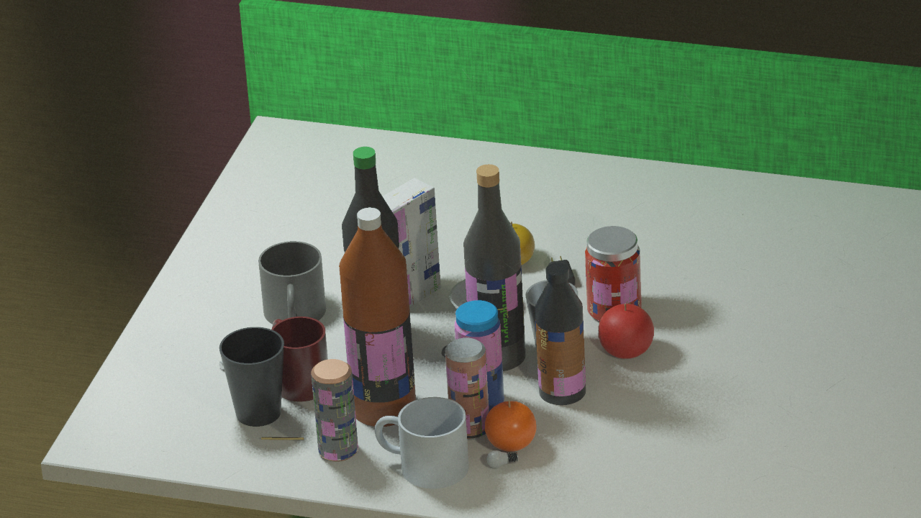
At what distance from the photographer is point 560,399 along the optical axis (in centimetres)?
484.4

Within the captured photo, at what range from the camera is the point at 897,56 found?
691.0cm

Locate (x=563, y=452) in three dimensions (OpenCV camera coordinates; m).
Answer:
(0.136, 0.254, 4.764)

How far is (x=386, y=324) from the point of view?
4740 mm

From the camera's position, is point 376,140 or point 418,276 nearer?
point 418,276

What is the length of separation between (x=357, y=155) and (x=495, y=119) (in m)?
0.585

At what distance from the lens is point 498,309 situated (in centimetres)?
486.2

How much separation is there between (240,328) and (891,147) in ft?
3.201

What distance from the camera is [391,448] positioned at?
15.581 ft

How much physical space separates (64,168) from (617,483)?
228.1cm

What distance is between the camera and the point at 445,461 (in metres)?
4.691

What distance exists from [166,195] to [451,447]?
2.054 meters

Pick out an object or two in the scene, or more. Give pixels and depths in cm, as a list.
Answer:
- bulb (501, 458): 473.0 cm
- can (468, 382): 473.8 cm

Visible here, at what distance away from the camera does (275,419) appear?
4.852m

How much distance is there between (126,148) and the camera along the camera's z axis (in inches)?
266.82

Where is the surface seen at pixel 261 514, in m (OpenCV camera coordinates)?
(-0.320, 0.411, 5.839)

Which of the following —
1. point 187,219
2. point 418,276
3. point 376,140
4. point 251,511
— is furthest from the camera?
point 187,219

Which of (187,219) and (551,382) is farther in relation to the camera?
(187,219)
